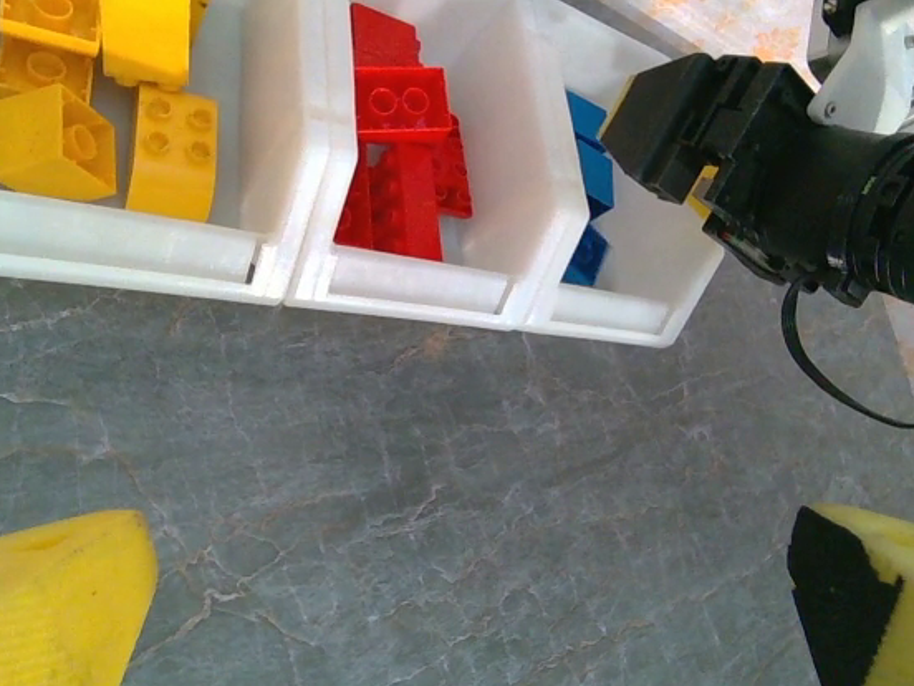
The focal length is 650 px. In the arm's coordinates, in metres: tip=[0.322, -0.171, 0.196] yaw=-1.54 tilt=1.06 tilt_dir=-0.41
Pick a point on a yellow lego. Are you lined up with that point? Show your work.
Yellow lego: at (48, 141)
Going straight down, the gripper lands at: (162, 587)
Gap right in the picture ≈ -0.073 m
Gap up in the picture ≈ 0.141 m
Picture right, in the arm's axes = (cos(yaw), sin(yaw)) = (cos(-1.54), sin(-1.54)) = (0.031, -1.000)
Picture up, in the arm's axes = (-sin(yaw), cos(yaw)) = (1.000, 0.031)
Move = gap right × picture right + gap up × picture up = -0.073 × (0.031, -1.000) + 0.141 × (1.000, 0.031) = (0.139, 0.077) m
Goal = tip + move = (0.322, -0.171) + (0.139, 0.077) = (0.461, -0.094) m
Distance to move = √(0.139² + 0.077²) = 0.159 m
Lined up (within 0.02 m)? 0.159 ≥ 0.02, so no
